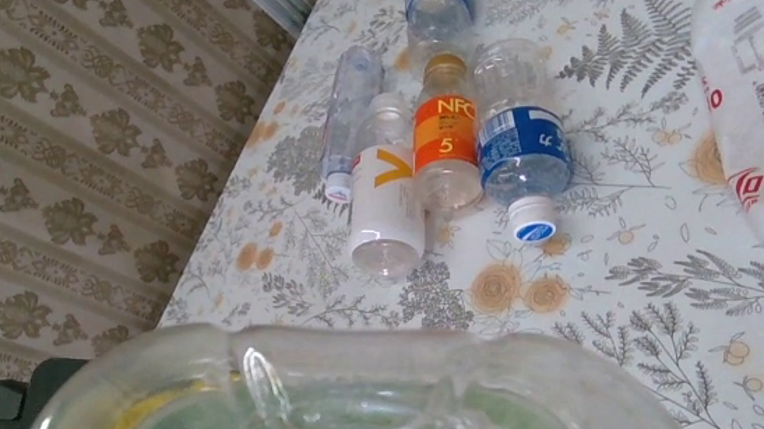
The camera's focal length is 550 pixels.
14 cm of clearance, enough for the blue-labelled bottle located at (523, 148)? Write 1 for yes and 0 for no.
1

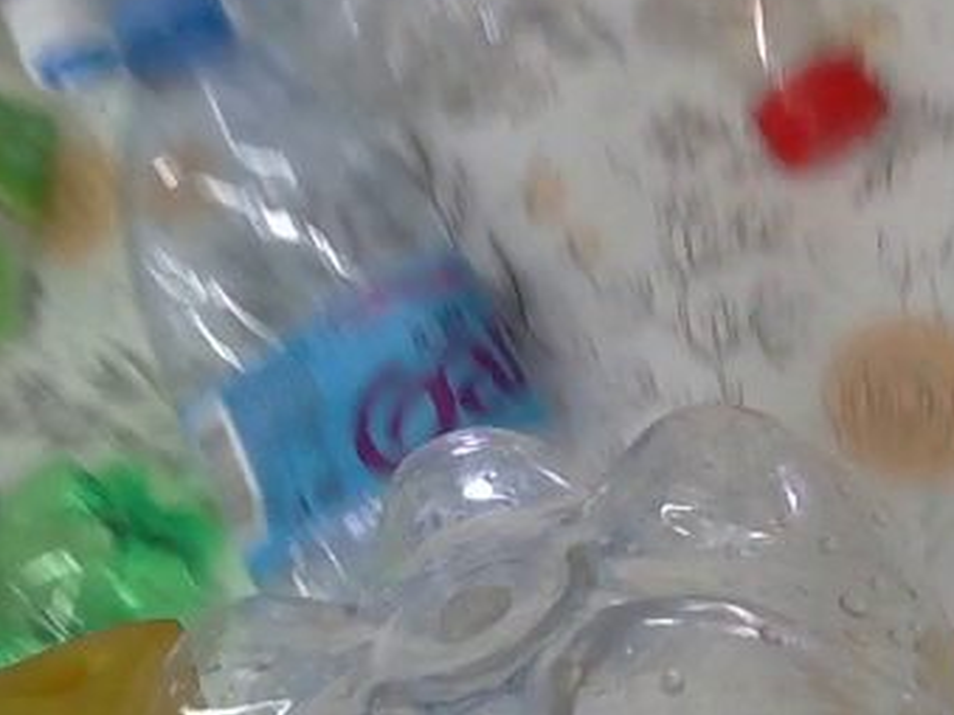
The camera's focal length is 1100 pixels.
6.2 cm of clearance, enough for the red cap? Write 1 for yes and 0 for no.
1

